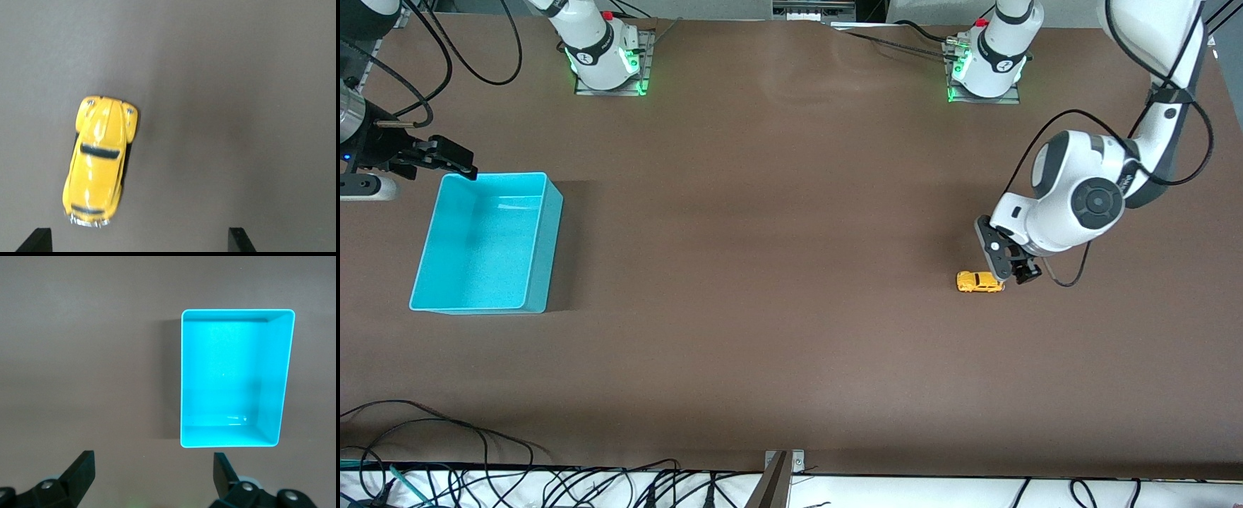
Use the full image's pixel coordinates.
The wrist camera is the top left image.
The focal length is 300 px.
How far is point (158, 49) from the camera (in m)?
0.252
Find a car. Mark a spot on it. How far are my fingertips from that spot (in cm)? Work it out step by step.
Where the fingertips would meet: at (140, 233), depth ≈ 16.4 cm
Car: at (99, 160), depth ≈ 23.2 cm
Forward = object depth - fingertip depth = 23.2 - 16.4 = 6.8 cm
Right of the fingertips ≈ -3.7 cm
Down from the fingertips ≈ -3.1 cm
Straight-line distance = sqrt(forward^2 + right^2 + down^2) = sqrt(6.8^2 + (-3.7)^2 + (-3.1)^2) = 8.3 cm
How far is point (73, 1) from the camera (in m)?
0.238
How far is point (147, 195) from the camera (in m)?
0.274
